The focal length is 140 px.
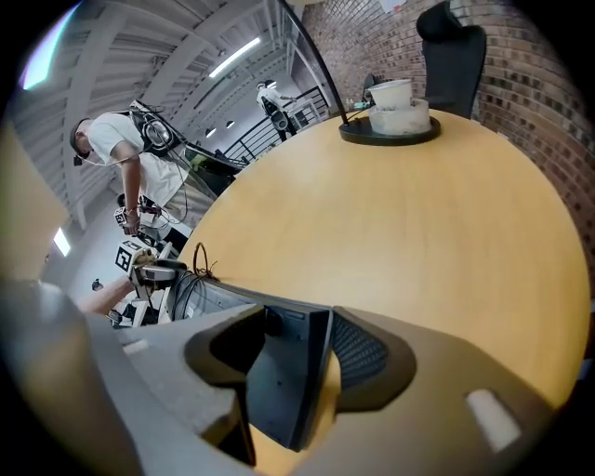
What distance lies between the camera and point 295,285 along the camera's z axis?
0.14m

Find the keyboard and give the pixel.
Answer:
[284,381]

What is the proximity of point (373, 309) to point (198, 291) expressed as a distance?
0.19 metres

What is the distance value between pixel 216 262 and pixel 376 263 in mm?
288

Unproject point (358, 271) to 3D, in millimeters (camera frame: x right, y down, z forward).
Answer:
(53, 31, 116)

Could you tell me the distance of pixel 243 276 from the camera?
195mm

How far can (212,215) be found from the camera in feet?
1.71

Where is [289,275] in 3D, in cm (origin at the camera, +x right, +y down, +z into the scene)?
(-1.0, 4.3, 15.3)

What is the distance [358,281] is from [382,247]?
0.04 m

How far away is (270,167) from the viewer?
436mm

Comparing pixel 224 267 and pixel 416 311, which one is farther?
pixel 224 267

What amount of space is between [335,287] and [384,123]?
266 mm

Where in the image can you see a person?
[122,157]

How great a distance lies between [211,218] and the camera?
49.1 cm

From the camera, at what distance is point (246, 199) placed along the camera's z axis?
0.38 metres

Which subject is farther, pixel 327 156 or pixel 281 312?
pixel 327 156

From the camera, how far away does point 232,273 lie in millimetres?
212

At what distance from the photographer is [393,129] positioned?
6.65 inches

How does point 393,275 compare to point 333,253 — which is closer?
point 393,275
